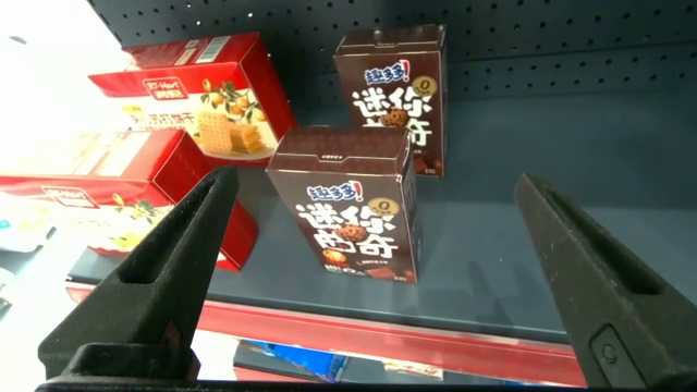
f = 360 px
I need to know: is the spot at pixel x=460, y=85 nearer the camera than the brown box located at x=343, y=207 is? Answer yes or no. no
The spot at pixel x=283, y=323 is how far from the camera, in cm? 33.9 cm
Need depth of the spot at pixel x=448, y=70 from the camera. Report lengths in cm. 43.4 cm
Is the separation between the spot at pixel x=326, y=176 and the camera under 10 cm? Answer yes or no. no
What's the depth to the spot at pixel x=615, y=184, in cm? 34.5 cm
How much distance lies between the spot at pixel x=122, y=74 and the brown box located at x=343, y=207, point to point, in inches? 12.2 in
